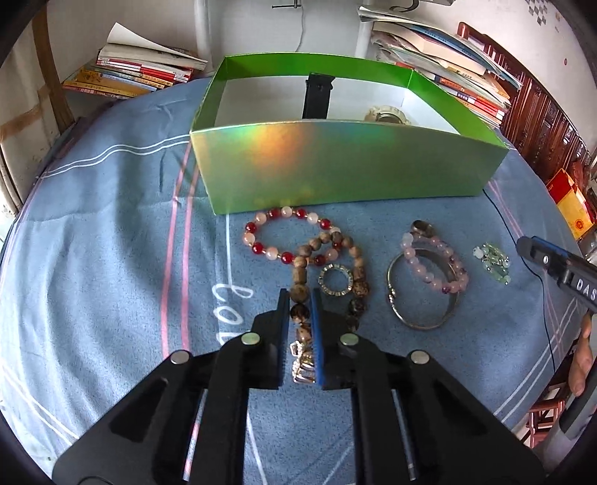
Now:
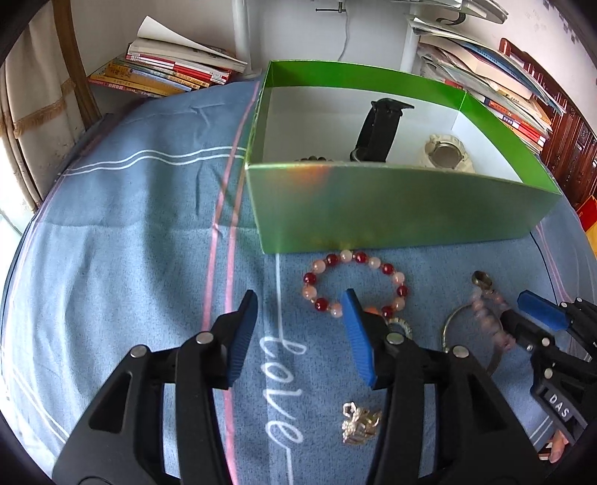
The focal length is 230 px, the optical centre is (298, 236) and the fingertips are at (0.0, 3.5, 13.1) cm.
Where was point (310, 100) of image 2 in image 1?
[264, 89]
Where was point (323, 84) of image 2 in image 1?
[276, 74]
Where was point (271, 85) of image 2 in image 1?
[225, 78]
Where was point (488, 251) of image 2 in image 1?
[436, 206]
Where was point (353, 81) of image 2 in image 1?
[302, 68]
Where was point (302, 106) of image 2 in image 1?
[256, 95]
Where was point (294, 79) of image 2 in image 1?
[248, 71]
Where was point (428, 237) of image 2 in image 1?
[368, 192]
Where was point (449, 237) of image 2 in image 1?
[392, 192]
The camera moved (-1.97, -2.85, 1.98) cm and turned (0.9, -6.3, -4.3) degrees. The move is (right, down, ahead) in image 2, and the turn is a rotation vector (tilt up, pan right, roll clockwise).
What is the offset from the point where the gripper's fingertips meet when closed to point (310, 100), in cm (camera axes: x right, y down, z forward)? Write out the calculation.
In image 1: (264, 89)
Lens distortion: too large to triangulate
Depth ~ 24.6 cm
Right of the camera ~ 1.6 cm
Down from the camera ~ -16.7 cm
From the fingertips = (right, down, depth) - fingertips = (1.6, -16.7, 24.6) - (0.0, 3.5, 13.1) = (1.6, -20.2, 11.5) cm
Would the fingertips close on that exact spot? no
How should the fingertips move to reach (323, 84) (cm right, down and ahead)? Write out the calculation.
In image 1: (276, 74)
Lens distortion: too large to triangulate
Depth ~ 22.8 cm
Right of the camera ~ 3.0 cm
Down from the camera ~ -18.0 cm
From the fingertips = (right, down, depth) - fingertips = (3.0, -18.0, 22.8) - (0.0, 3.5, 13.1) = (3.0, -21.5, 9.7) cm
Would the fingertips close on that exact spot? no
